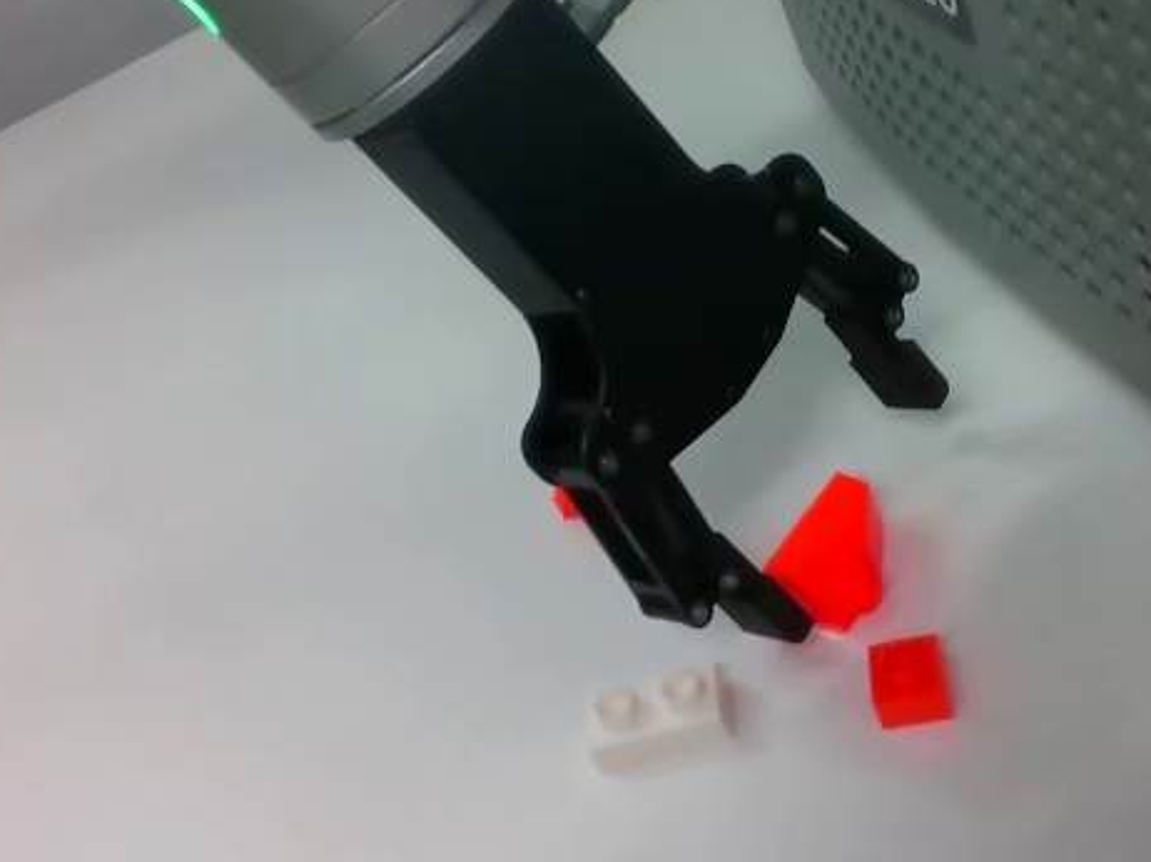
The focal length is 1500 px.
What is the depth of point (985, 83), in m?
0.340
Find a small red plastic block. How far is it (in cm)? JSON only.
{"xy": [913, 693], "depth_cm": 31.6}
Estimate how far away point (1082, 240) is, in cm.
33.8
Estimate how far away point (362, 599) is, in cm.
40.6
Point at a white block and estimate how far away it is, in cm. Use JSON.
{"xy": [668, 718], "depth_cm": 33.6}
